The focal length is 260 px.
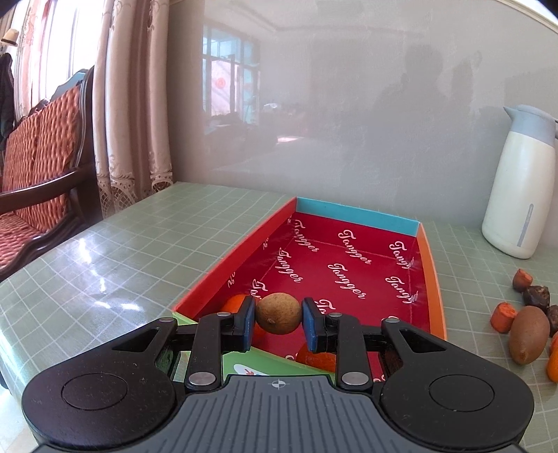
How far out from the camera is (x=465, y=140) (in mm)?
378

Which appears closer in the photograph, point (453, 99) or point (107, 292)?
point (107, 292)

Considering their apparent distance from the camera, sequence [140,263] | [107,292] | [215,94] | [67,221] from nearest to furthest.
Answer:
[107,292]
[140,263]
[215,94]
[67,221]

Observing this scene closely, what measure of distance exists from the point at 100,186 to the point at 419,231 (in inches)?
26.72

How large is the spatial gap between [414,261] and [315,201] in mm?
142

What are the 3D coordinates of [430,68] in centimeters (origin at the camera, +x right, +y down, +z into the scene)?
(28.6, -32.4, 34.6)

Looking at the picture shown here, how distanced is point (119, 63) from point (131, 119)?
15.0 cm

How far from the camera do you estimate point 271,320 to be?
0.127 meters

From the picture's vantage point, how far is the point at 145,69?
46.7 centimetres

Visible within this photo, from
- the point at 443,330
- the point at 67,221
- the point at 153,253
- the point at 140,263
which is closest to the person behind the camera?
the point at 443,330

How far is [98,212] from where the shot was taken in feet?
2.014

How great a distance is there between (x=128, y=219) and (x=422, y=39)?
2.081 ft

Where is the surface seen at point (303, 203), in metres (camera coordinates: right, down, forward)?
(0.031, -0.048, 0.329)

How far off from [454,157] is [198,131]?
1.881ft

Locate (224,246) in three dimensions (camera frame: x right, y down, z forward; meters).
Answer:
(-0.068, 0.007, 0.325)

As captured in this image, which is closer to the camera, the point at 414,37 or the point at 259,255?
the point at 259,255

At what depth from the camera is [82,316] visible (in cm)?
19.2

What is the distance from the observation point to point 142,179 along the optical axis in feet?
1.909

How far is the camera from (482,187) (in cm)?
39.6

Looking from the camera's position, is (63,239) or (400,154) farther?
(63,239)

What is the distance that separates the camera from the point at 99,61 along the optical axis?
1.301ft

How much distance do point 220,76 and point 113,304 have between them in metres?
0.524

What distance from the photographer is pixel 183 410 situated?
47mm
